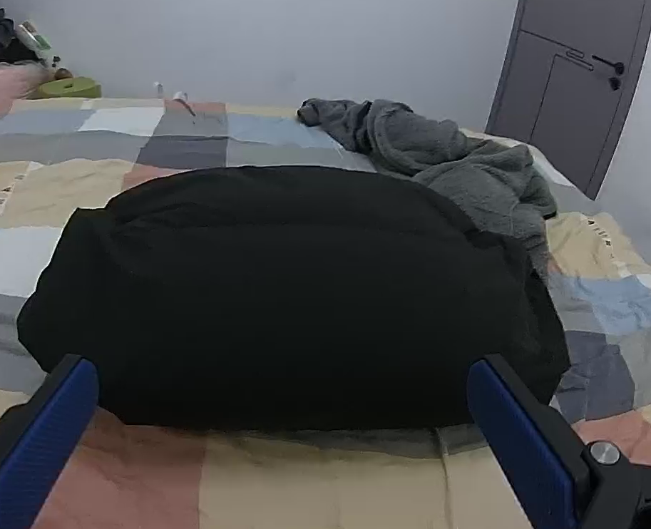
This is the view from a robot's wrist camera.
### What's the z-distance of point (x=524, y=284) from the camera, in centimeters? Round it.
Point (x=524, y=284) sits about 46 cm away.

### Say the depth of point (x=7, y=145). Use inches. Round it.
That's 29 in.

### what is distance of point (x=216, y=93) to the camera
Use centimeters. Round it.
193 cm or so.

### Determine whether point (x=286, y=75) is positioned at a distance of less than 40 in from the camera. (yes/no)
No.

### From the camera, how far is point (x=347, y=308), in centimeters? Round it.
I'd say 34 cm.

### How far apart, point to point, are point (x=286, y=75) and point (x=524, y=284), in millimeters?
Around 1790 mm.

